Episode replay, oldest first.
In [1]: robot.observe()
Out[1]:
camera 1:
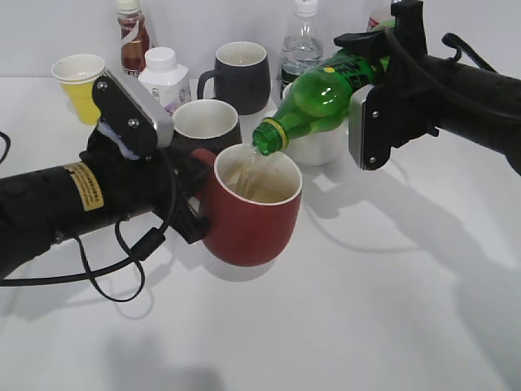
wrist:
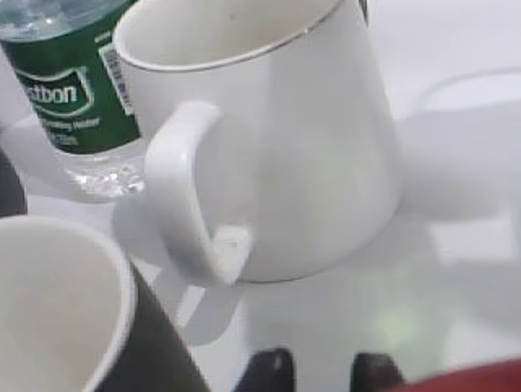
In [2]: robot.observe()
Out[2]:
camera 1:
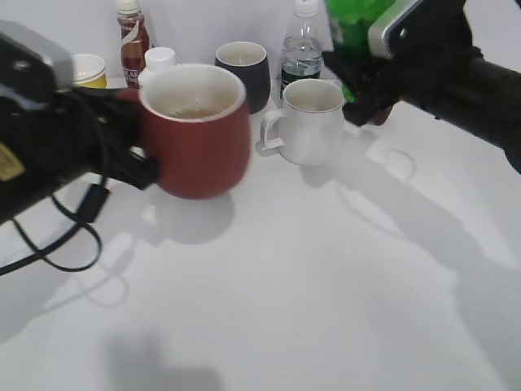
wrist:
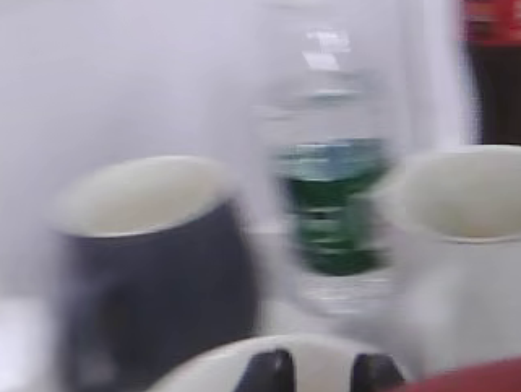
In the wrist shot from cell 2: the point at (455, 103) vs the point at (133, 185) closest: the point at (133, 185)
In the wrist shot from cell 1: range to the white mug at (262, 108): 23.9 cm
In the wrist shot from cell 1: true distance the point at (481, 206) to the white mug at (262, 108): 9.2 cm
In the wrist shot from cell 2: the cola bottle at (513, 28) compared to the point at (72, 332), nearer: the point at (72, 332)
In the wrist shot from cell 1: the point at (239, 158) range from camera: 24.6 cm
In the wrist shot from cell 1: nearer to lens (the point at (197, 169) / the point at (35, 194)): the point at (197, 169)
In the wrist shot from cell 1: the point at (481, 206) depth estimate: 27.9 cm
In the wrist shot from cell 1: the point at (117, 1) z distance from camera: 31.2 cm
